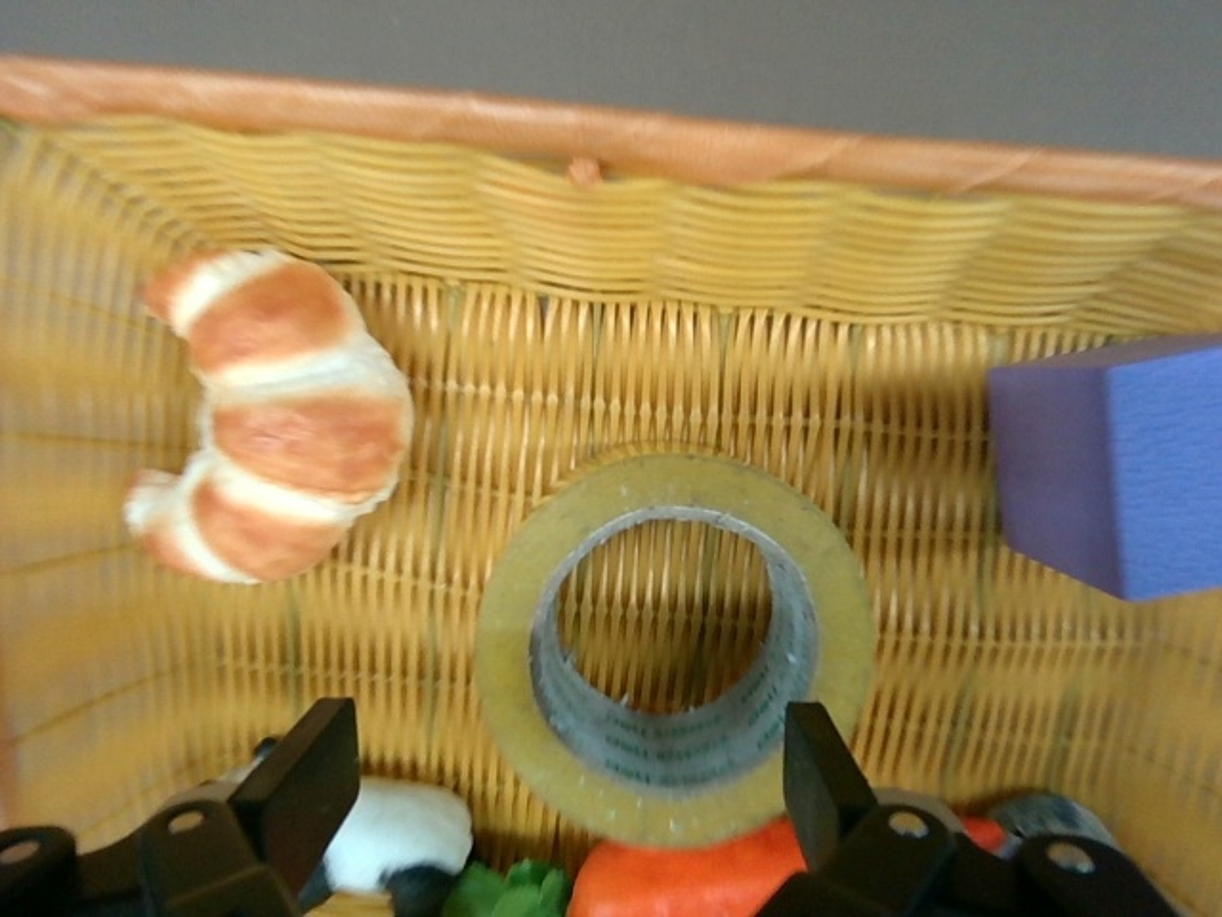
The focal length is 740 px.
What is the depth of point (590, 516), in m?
0.193
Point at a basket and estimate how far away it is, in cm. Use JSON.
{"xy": [587, 281], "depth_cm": 23.0}
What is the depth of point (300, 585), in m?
0.252
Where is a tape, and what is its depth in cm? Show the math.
Location: (690, 778)
Opposite edges: (537, 794), (804, 497)
Apparent span = √((804 − 537)² + (794 − 497)²) = 399 px
Real span ≈ 11.1 cm
Depth = focal length × real span ÷ apparent span = 740 × 11.1 ÷ 399 = 20.6 cm
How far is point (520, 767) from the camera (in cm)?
20.6
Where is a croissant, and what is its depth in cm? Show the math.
Location: (308, 402)
Opposite edges: (258, 581), (287, 257)
Apparent span = √((287 − 258)² + (581 − 257)²) = 325 px
Real span ≈ 9.3 cm
Depth = focal length × real span ÷ apparent span = 740 × 9.3 ÷ 325 = 21.2 cm
